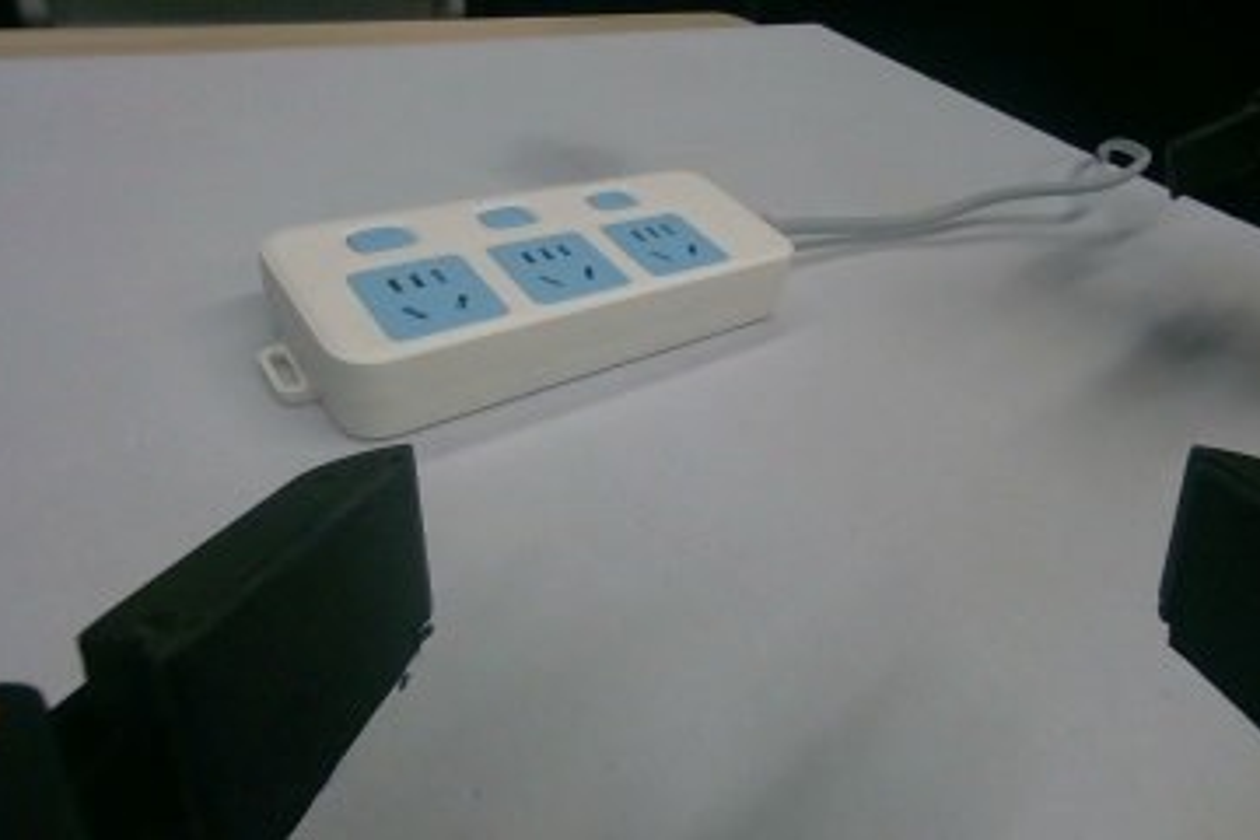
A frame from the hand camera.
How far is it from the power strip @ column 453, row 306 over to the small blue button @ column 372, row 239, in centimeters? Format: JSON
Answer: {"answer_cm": 4.1}
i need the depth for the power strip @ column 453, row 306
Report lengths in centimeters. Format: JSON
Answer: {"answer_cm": 21.2}
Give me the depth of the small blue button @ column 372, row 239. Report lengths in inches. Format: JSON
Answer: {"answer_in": 9.0}
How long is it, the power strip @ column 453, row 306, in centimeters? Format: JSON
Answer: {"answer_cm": 16.5}
